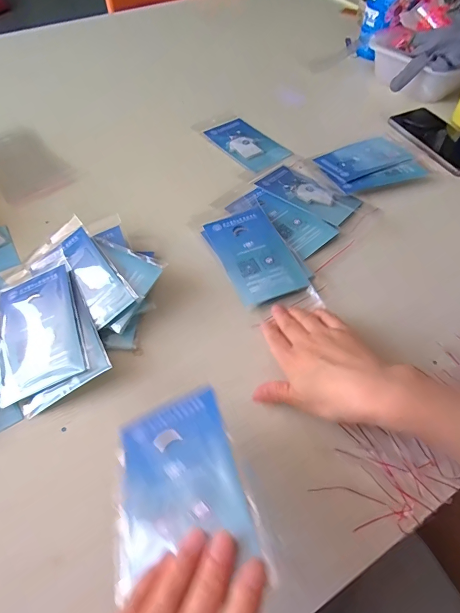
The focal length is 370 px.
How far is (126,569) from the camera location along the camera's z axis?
0.217 meters

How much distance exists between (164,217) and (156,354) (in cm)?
21.2

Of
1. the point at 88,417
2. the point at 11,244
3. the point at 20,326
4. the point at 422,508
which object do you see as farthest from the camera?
the point at 11,244

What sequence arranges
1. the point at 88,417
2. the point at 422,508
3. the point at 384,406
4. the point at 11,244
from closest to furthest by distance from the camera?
the point at 384,406, the point at 422,508, the point at 88,417, the point at 11,244

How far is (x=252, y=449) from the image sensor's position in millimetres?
330

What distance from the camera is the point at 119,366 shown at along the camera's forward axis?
14.94 inches

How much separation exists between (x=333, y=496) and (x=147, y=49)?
3.661ft

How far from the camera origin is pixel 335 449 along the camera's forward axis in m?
0.333

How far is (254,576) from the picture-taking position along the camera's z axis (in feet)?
0.619

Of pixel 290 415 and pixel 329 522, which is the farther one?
pixel 290 415

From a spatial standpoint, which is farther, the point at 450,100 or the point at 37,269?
the point at 450,100

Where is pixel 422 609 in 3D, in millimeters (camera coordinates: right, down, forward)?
(199, 313, 386)

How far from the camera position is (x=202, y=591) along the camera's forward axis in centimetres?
18.7

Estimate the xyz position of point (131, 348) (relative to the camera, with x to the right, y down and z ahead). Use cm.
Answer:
(-10.2, 4.4, 38.8)

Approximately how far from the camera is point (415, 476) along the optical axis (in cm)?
31.5

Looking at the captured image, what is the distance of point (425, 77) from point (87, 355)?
2.371ft

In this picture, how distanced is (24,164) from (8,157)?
31 mm

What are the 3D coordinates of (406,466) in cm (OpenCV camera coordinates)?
(15.0, 13.6, 32.0)

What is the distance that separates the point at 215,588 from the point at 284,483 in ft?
0.464

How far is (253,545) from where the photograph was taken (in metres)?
0.201

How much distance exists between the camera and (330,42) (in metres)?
0.956

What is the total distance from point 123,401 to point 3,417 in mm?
110

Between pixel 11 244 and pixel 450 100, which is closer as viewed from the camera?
pixel 11 244
